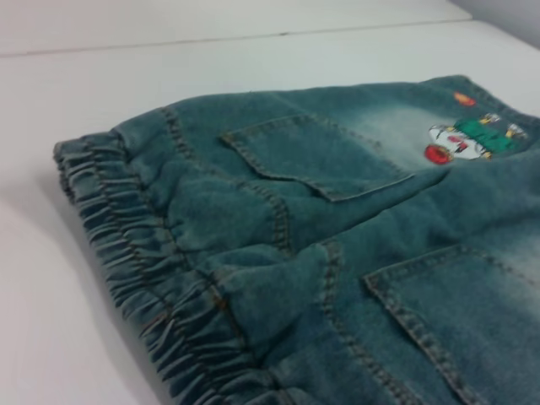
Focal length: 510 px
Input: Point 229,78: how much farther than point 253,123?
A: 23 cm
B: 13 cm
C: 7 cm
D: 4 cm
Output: C: 7 cm
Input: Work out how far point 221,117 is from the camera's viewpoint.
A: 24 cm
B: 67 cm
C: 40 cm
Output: C: 40 cm
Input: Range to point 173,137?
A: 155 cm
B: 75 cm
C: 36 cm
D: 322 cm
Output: C: 36 cm
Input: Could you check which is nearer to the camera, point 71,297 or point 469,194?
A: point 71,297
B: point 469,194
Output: A: point 71,297
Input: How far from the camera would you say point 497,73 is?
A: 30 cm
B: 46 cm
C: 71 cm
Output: C: 71 cm
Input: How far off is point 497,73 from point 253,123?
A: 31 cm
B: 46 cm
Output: B: 46 cm
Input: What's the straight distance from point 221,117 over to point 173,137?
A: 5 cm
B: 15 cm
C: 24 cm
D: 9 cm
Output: A: 5 cm
